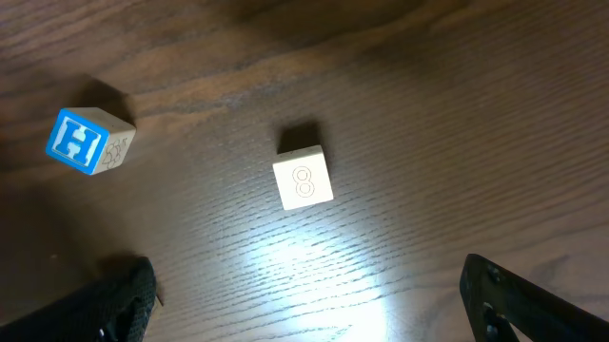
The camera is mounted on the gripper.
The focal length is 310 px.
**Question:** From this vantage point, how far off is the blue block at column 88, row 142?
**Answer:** approximately 177 mm

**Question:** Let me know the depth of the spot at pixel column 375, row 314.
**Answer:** approximately 232 mm

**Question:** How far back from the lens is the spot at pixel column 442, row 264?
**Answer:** approximately 223 mm

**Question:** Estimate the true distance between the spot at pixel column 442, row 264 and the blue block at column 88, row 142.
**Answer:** approximately 245 mm

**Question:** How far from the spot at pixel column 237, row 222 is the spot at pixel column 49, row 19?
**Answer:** approximately 175 mm

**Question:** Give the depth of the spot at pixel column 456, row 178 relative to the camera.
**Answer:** approximately 210 mm

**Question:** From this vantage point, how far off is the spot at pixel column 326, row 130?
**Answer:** approximately 204 mm

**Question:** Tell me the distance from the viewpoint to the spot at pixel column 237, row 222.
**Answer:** approximately 217 mm

